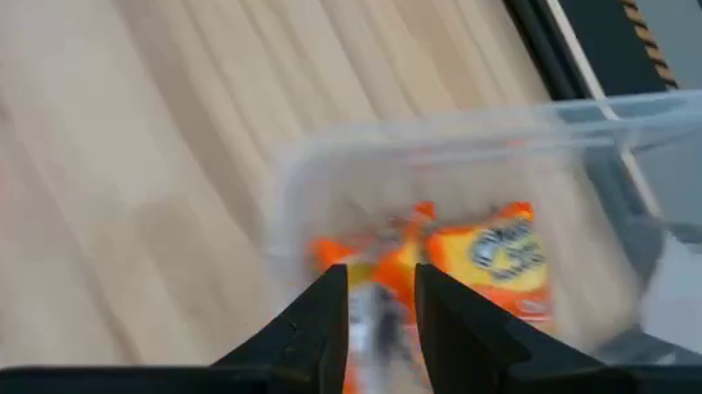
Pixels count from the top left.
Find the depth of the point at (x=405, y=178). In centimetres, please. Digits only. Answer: 32.5
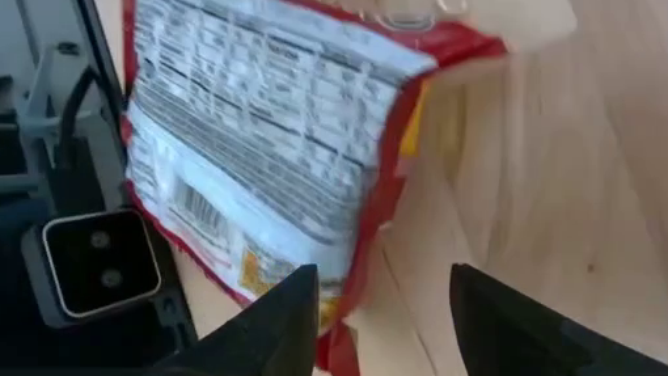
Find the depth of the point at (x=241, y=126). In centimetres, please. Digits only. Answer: 12.5
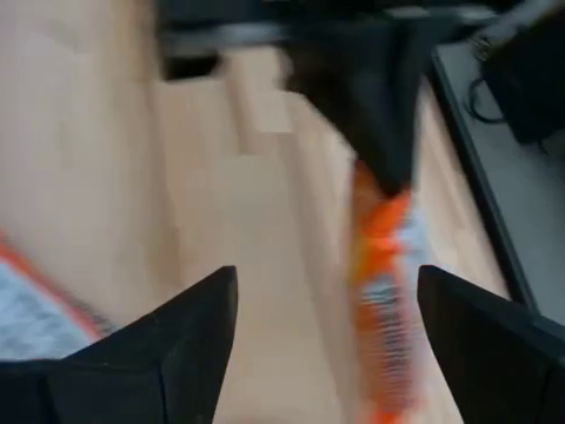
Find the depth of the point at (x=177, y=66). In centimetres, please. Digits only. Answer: 15.8
